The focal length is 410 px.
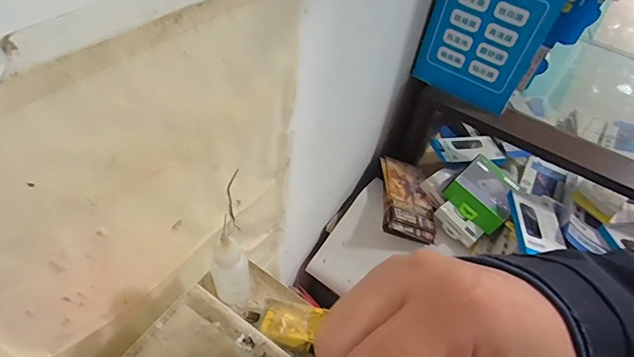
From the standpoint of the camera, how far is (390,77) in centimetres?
82.3

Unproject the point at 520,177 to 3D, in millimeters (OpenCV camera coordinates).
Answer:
(582, -4, 1174)

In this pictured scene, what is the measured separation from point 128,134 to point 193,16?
109 mm

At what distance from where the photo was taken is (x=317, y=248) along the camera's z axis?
1.01 meters

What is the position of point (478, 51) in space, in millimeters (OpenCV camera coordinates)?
(326, -255, 828)

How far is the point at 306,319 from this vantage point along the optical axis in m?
0.39

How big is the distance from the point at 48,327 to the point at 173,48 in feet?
0.88

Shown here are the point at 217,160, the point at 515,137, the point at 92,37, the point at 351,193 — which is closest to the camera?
the point at 92,37

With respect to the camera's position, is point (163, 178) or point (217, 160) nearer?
point (163, 178)

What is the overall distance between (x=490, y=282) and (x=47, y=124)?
280 millimetres

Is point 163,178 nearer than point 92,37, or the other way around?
point 92,37

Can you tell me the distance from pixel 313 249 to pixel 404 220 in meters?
0.24

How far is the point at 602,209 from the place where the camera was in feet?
3.10

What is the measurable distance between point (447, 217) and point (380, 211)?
0.515 ft

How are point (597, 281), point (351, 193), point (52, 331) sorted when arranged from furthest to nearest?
1. point (351, 193)
2. point (52, 331)
3. point (597, 281)

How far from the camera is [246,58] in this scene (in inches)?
16.20

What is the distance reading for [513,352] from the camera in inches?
5.56

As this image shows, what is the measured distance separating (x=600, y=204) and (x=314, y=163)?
0.66 m

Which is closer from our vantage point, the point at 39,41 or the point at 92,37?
the point at 39,41

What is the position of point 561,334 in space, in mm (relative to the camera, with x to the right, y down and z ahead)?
(95, 60, 159)

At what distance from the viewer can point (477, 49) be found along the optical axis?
82.6cm

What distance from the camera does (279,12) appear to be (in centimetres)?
41.8

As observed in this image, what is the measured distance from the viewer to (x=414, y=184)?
39.77 inches
